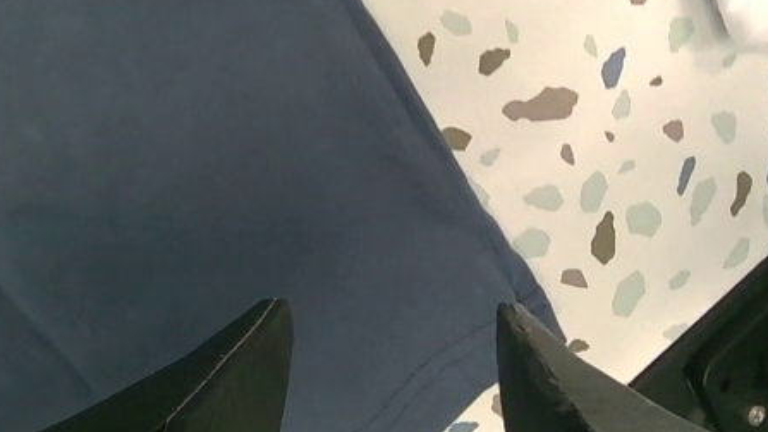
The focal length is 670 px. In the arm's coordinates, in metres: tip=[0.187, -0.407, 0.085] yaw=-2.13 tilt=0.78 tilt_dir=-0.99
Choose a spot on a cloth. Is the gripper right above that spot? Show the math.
Cloth: pixel (148, 123)
Spot straight below the gripper: (312, 250)
Offset right in the picture ≈ -0.047 m
Offset up in the picture ≈ 0.040 m
Picture right, in the arm's axes = (cos(yaw), sin(yaw)) = (cos(-2.13), sin(-2.13)) = (-0.531, -0.848)
Picture up, in the arm's axes = (-sin(yaw), cos(yaw)) = (0.848, -0.531)
Move = offset right × picture right + offset up × picture up = -0.047 × (-0.531, -0.848) + 0.040 × (0.848, -0.531) = (0.059, 0.019) m
Target = tip + move = (0.187, -0.407) + (0.059, 0.019) = (0.246, -0.388) m
Length of the move = √(0.059² + 0.019²) = 0.062 m
Lined up (within 0.02 m)? 0.062 ≥ 0.02, so no
